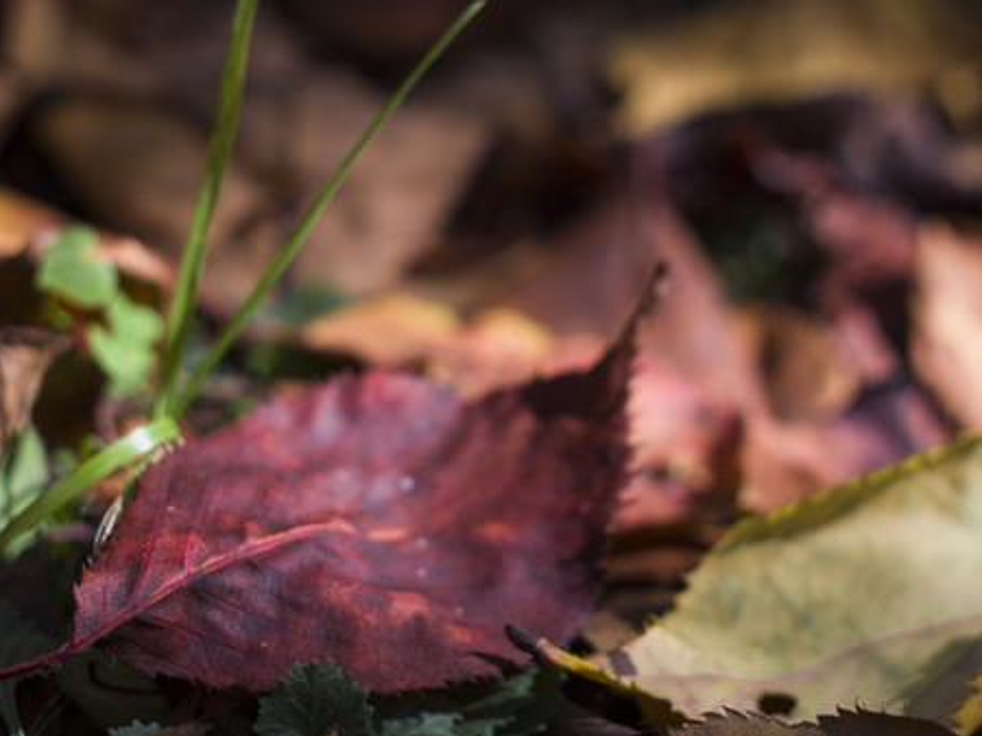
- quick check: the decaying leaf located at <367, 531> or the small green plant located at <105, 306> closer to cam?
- The decaying leaf.
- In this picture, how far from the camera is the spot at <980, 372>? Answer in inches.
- 11.3 inches.
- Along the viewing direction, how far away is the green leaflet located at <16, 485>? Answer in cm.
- 20.0 centimetres.
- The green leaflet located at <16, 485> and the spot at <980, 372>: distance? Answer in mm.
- 168 millimetres.
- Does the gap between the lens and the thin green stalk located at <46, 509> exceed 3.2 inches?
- Yes.
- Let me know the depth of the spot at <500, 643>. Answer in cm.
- 18.3 centimetres.
